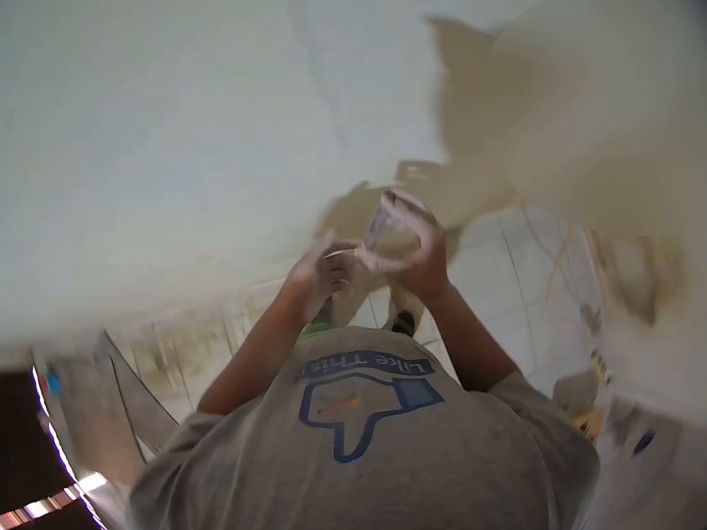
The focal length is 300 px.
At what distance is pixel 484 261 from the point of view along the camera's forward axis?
1487mm

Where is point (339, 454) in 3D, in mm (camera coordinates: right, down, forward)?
(-10, 158, 208)

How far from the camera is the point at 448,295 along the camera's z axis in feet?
1.24

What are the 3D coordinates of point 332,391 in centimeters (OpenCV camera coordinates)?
(-2.2, 14.0, 30.5)

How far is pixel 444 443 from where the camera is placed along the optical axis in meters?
0.21

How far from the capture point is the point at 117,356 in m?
1.36

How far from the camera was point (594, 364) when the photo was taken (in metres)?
0.95

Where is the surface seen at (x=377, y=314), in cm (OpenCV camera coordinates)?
(11.6, 24.0, 141.9)

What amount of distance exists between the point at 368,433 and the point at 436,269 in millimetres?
222

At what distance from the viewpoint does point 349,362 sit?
36.7cm

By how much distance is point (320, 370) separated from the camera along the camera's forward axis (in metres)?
0.36

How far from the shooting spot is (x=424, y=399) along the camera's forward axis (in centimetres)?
28.5

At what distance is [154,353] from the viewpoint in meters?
1.40

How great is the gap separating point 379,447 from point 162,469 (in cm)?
19.7
